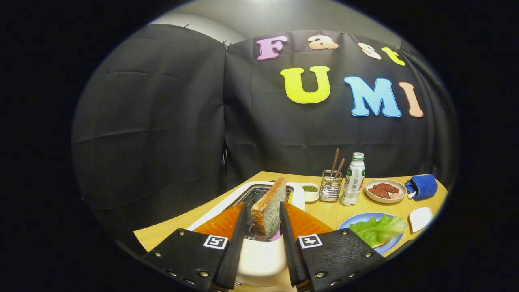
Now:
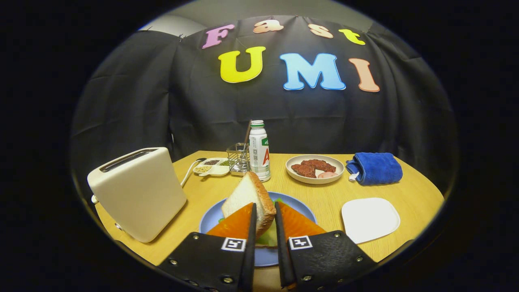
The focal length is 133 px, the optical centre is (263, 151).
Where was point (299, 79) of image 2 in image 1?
[364, 105]
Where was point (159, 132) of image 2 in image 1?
[215, 147]
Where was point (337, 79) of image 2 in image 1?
[394, 106]
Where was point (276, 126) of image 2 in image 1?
[345, 152]
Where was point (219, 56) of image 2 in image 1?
[282, 72]
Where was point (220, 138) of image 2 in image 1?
[289, 160]
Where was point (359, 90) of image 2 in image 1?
[409, 115]
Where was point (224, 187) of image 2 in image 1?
[324, 216]
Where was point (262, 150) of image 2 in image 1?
[361, 180]
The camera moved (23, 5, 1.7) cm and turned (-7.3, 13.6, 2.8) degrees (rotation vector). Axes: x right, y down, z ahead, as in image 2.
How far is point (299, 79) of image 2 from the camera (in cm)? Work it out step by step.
In image 1: (364, 105)
Lens distortion: too large to triangulate
Depth ≈ 62.9 cm
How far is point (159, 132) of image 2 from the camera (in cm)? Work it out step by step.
In image 1: (215, 147)
Lens distortion: too large to triangulate
Depth ≈ 75.7 cm
